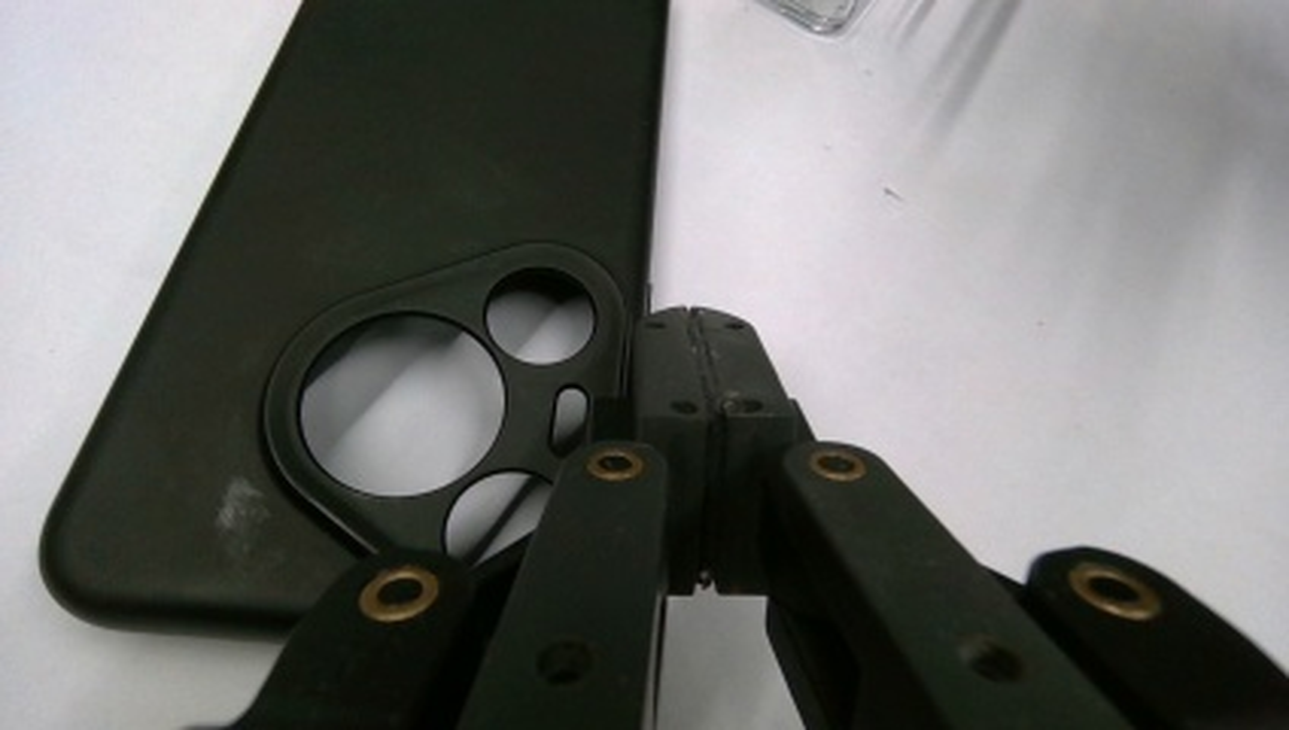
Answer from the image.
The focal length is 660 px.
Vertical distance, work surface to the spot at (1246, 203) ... 0.00 m
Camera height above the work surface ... 0.11 m
